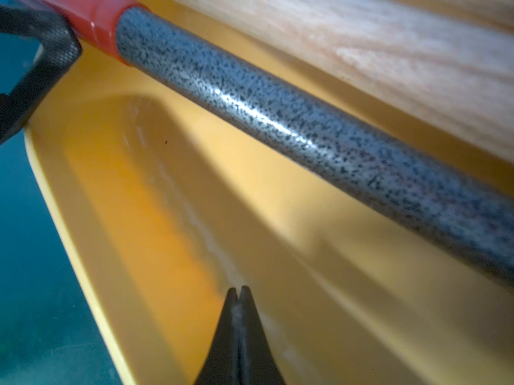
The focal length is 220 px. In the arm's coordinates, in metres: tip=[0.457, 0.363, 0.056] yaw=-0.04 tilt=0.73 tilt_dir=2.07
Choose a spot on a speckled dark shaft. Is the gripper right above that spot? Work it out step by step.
Speckled dark shaft: at (293, 133)
Spot straight below the gripper: (268, 287)
Offset right in the image ≈ 0.026 m
Offset up in the image ≈ 0.063 m
Image right, in the arm's axes = (cos(yaw), sin(yaw)) = (cos(-0.04), sin(-0.04)) = (0.999, -0.040)
Image up, in the arm's axes = (-sin(yaw), cos(yaw)) = (0.040, 0.999)
Move = offset right × image right + offset up × image up = 0.026 × (0.999, -0.040) + 0.063 × (0.040, 0.999) = (0.028, 0.062) m
Goal = tip + move = (0.457, 0.363) + (0.028, 0.062) = (0.485, 0.425) m
Length of the move = √(0.028² + 0.062²) = 0.068 m
Lined up (within 0.02 m)? 0.068 ≥ 0.02, so no
